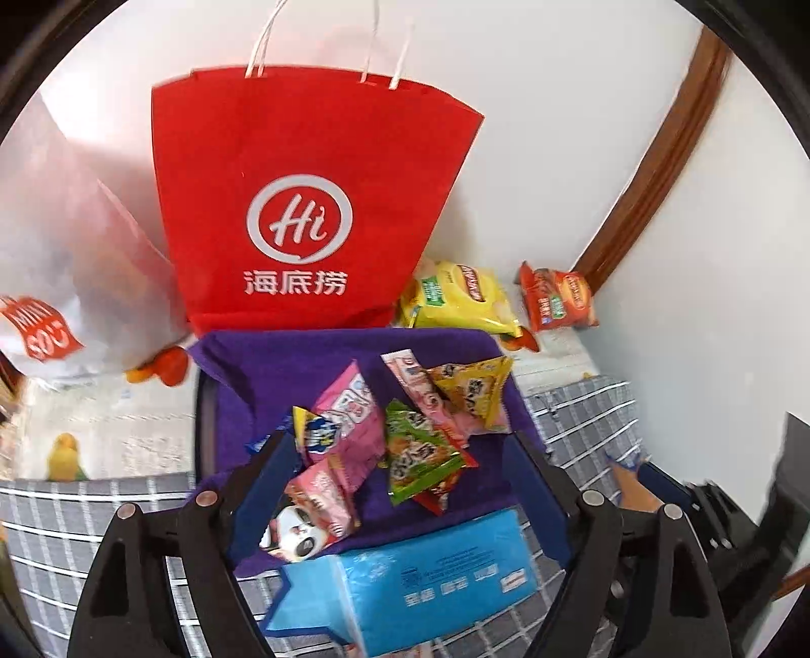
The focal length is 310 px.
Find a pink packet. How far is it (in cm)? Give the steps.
Location: (347, 403)
Endpoints: (319, 397), (383, 455)
Size in pixels = √((383 − 319)² + (455 − 397)²) = 86 px
Actual size ≈ 6.9 cm
Depth = focal length × actual size / size in pixels = 310 × 6.9 / 86 = 24.9 cm
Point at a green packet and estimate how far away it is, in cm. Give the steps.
Location: (423, 458)
Endpoints: (389, 403), (431, 487)
Size in pixels = √((431 − 389)² + (487 − 403)²) = 94 px
Actual size ≈ 8.0 cm
Depth = focal length × actual size / size in pixels = 310 × 8.0 / 94 = 26.4 cm
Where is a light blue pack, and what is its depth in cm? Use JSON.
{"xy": [400, 594], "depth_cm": 17.0}
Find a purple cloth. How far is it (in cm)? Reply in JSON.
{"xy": [268, 371], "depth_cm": 30.0}
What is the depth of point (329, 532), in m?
0.180
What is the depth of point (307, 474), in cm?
20.4
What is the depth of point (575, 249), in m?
0.551
